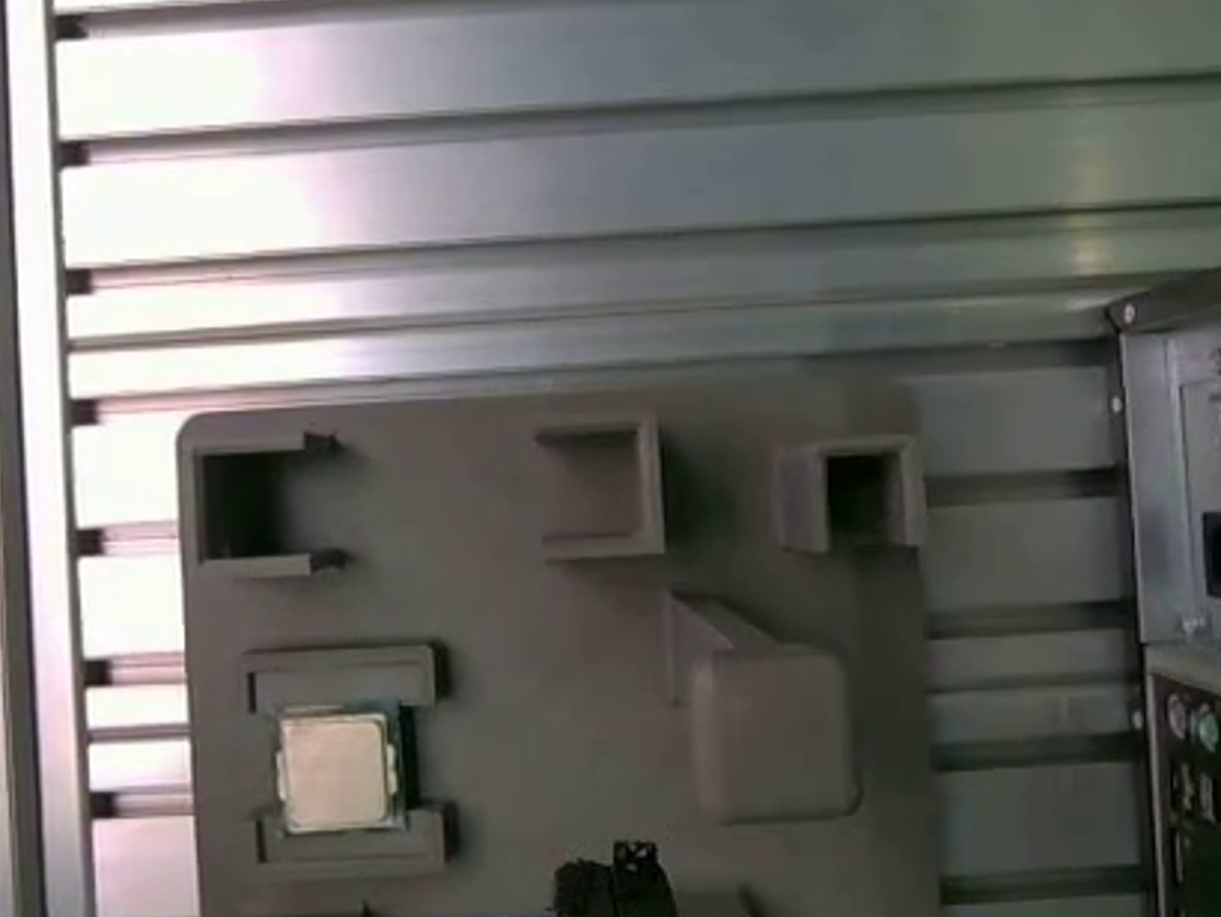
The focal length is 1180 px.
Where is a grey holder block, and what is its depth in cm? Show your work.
Position in the image: (844, 492)
Endpoints: (776, 499), (922, 489)
Size in the image = √((922 − 776)² + (499 − 489)²) = 146 px
Real size ≈ 4.2 cm
Depth = focal length × real size ÷ size in the image = 1180 × 4.2 ÷ 146 = 33.9 cm
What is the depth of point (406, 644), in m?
0.35
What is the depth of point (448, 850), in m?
0.34
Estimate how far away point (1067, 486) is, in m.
0.36
